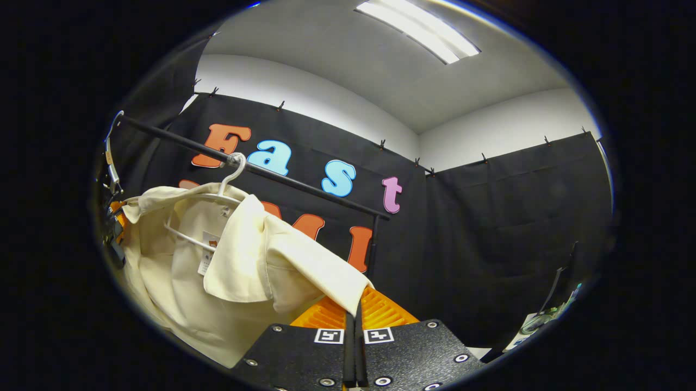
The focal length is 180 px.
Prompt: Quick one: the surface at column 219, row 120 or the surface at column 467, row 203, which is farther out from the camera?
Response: The surface at column 467, row 203

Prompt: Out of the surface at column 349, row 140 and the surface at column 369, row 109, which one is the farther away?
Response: The surface at column 369, row 109

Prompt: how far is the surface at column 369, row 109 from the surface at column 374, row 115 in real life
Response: Approx. 0.110 metres

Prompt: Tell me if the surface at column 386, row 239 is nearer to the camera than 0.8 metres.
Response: No

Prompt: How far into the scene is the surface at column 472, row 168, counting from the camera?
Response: Approx. 1.188 metres

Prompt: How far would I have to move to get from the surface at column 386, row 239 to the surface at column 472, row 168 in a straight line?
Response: Approx. 1.004 metres

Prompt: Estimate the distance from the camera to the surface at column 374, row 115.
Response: Approx. 1.891 metres

